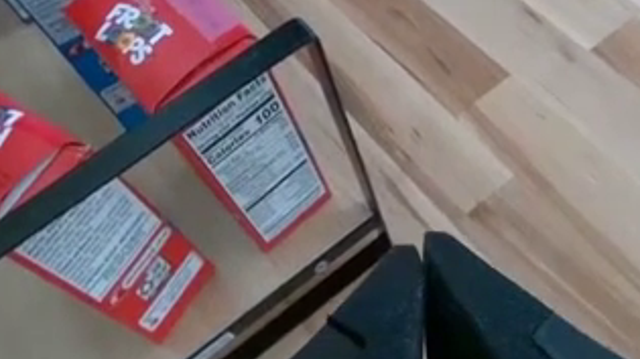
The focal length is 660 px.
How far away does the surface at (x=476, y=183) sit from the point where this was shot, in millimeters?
It's 355 millimeters away.
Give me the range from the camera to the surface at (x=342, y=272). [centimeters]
33.0 centimeters, roughly.
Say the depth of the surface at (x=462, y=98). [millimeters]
381 millimeters from the camera.
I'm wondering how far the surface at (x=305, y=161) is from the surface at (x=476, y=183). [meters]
Roughly 0.119 meters in a straight line.
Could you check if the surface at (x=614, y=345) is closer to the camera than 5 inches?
no
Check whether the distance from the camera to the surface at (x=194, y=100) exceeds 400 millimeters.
no
